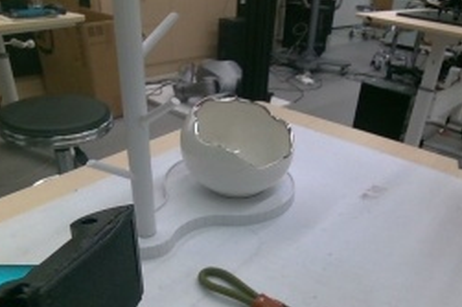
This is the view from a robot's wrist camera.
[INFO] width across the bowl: 13.3 cm
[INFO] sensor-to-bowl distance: 52.1 cm
